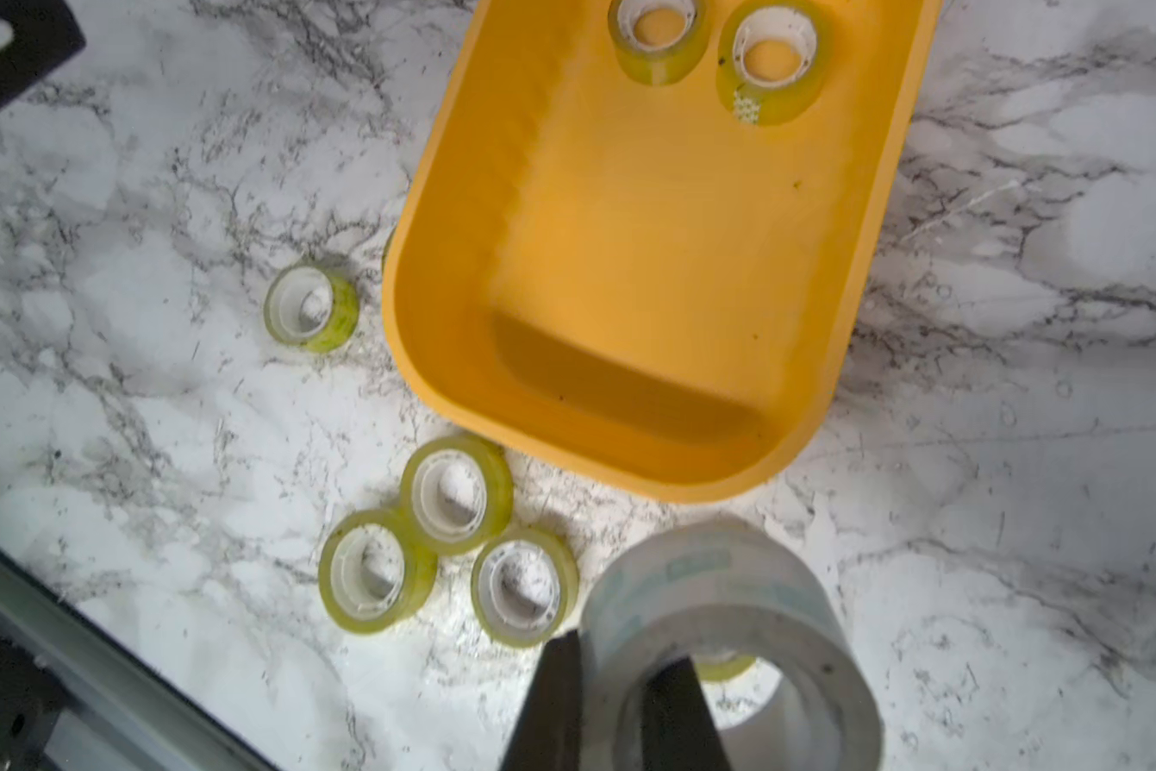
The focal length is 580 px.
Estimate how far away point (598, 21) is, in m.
0.286
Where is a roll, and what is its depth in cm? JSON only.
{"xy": [456, 476], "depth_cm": 26.9}
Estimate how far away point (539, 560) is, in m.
0.255
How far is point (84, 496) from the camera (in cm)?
31.0
